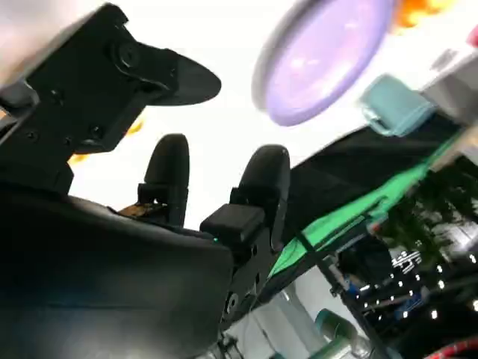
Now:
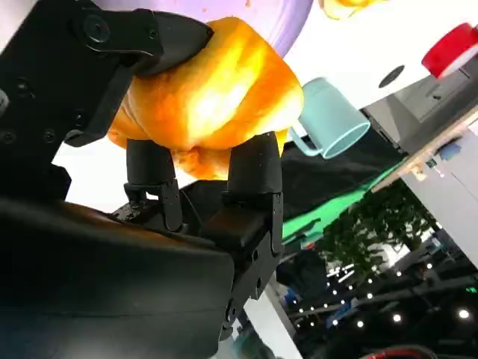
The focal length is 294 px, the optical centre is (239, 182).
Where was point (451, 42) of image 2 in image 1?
out of view
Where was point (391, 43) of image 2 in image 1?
[439, 34]
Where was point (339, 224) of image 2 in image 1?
[397, 208]
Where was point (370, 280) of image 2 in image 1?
[439, 268]
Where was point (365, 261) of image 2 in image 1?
[431, 244]
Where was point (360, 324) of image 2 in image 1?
[434, 314]
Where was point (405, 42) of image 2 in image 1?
[451, 30]
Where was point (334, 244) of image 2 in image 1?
[395, 230]
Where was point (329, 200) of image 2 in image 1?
[393, 176]
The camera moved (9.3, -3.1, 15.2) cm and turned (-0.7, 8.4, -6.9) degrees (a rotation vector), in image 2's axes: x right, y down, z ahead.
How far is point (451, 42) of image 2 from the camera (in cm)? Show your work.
In image 1: out of view, so can't triangulate
Depth by eye ≈ 53.5 cm
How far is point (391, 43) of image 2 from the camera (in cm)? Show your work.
In image 1: (439, 34)
Lens distortion: small
Without the rotation = (439, 34) rotated by (0.7, -8.4, 6.9) degrees = (397, 63)
Disparity in y = 63 - 43 = 20 px
Pixels from centre = 63 - 182 = -119 px
Depth = (focal length · move down - pixels from centre · move ahead) / disparity = (294 · (-3.1) - (-119) · 15.2) / 20 = (-911.4 - (-1808.8)) / 20 = 897.4 / 20 = 44.9 cm
